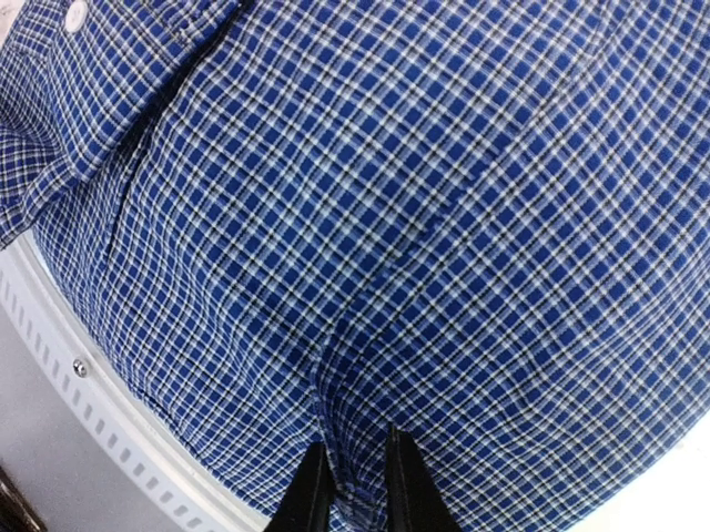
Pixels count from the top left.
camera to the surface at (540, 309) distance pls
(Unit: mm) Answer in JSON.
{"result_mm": 92}
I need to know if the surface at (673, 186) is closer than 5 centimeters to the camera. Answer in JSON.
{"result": false}
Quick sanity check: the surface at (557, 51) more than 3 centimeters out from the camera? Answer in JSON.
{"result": true}
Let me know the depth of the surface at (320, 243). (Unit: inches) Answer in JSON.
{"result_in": 4.1}
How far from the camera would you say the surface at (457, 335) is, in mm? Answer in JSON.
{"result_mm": 100}
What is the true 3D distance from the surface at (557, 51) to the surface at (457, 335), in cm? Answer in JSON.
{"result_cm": 8.1}
